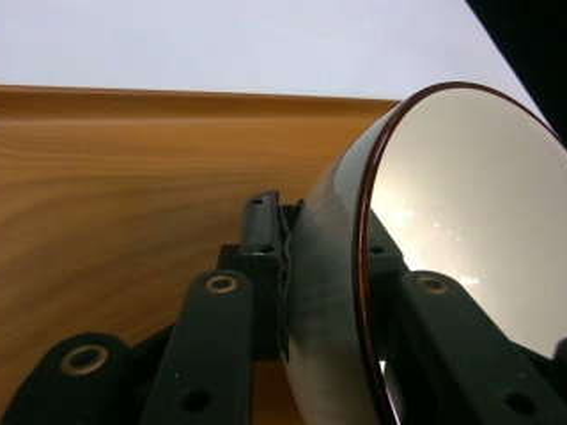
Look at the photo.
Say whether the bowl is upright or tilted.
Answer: The bowl is tilted onto its side.
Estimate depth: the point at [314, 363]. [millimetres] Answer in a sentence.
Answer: The camera sees the point at [314, 363] at a depth of 83 millimeters.
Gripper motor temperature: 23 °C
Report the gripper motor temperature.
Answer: 23 °C
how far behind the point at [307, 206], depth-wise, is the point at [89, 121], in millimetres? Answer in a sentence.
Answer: Measured from the camera, the point at [89, 121] sits behind the point at [307, 206] by 54 millimeters.
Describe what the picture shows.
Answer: A black gripper holds the wall of a tilted white bowl with a brown rim, in front of a brown wood-grain surface.
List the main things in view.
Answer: A white bowl with a brown rim, black gripper fingers, a wood-grain surface and a pale surface
